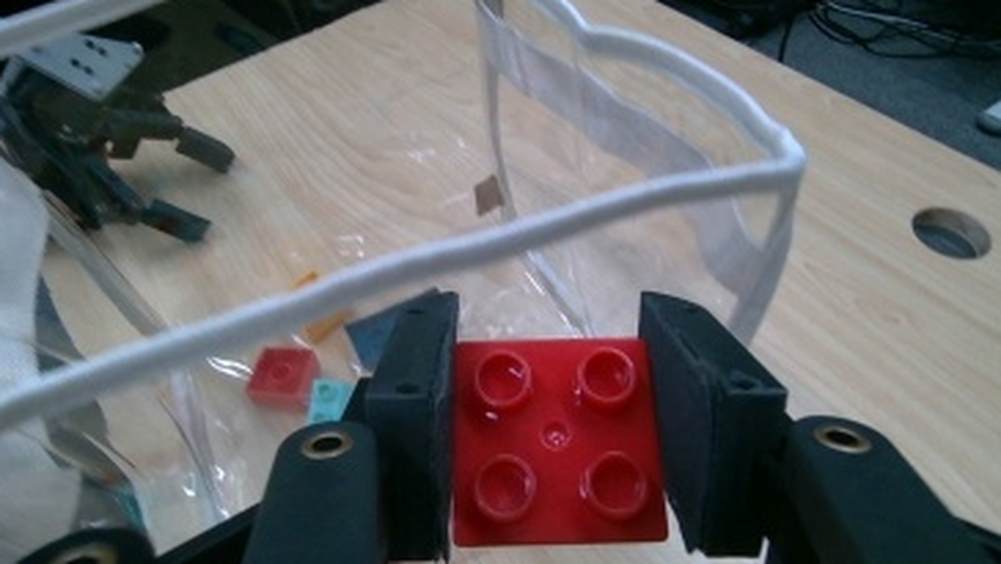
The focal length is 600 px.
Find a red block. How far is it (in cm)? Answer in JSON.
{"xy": [554, 455], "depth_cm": 9.1}
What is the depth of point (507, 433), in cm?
9.2
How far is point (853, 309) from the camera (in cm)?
37.7
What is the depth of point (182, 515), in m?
0.316
